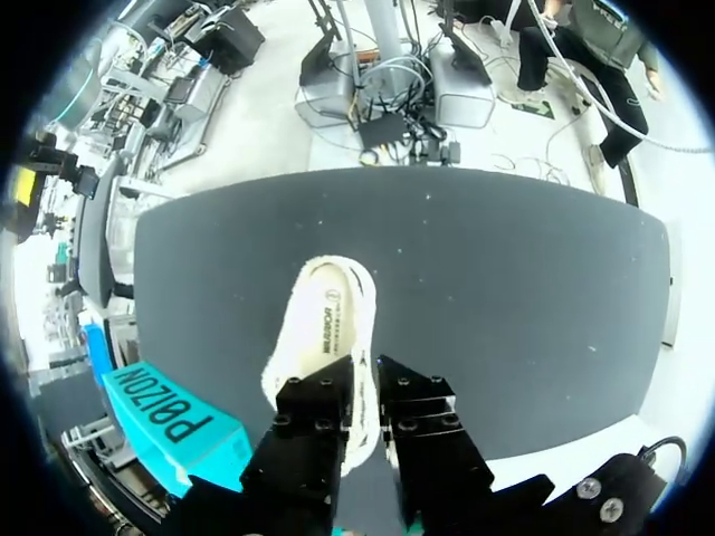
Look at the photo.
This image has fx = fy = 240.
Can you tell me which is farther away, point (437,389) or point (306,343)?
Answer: Point (306,343).
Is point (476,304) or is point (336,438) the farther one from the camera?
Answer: Point (476,304).
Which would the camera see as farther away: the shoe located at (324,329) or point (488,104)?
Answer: Point (488,104).
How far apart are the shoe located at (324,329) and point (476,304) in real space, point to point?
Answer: About 16 cm.
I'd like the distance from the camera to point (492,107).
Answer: About 64 cm.
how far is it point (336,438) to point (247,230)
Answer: About 29 cm.
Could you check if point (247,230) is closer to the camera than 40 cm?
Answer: Yes.
